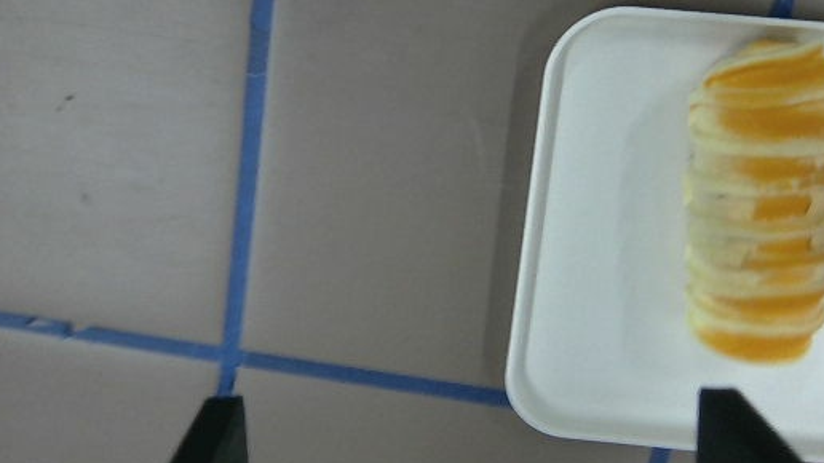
To be in line with the plate at (609, 366), the fingertips should slide 9.0 cm right.
The along-axis distance from the fingertips to the plate at (609, 366) works out to 21.9 cm.
